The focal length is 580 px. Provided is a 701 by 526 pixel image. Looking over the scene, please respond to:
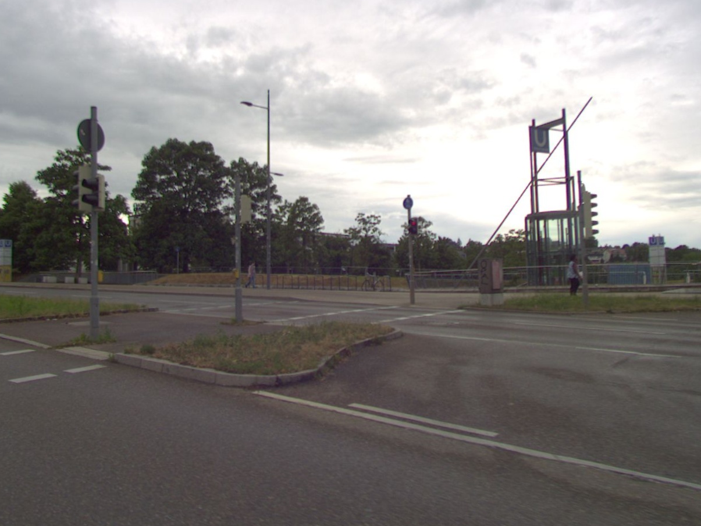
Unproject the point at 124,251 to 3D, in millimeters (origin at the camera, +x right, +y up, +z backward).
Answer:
(-18233, 909, -45863)

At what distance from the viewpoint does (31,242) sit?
147ft

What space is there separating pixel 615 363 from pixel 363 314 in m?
10.5

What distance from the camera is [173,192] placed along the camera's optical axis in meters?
59.6

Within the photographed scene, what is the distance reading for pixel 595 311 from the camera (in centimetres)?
1809

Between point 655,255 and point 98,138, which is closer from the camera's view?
point 98,138

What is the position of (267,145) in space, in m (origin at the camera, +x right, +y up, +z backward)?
(-4.38, 5.98, -29.99)

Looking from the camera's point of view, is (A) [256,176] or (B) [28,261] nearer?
(B) [28,261]

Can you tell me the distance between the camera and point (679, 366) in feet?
27.9

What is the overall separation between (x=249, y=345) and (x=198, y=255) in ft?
147

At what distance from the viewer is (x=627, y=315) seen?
1777cm

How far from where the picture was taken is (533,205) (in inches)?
1539

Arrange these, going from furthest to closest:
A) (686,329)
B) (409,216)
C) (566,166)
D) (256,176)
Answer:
(256,176) > (566,166) > (409,216) > (686,329)

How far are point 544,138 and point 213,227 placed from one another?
3695cm

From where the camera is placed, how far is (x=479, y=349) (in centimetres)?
1033

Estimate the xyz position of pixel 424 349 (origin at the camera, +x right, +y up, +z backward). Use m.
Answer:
(1.31, -1.49, -10.49)

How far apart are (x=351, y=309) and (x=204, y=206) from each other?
126 feet

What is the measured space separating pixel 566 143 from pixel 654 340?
29764 millimetres

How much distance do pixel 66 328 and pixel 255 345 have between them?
18.7 feet

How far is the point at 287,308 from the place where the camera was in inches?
856

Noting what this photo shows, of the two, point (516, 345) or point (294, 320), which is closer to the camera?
point (516, 345)

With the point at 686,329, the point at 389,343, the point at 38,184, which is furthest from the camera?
the point at 38,184

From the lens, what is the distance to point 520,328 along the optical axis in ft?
47.1
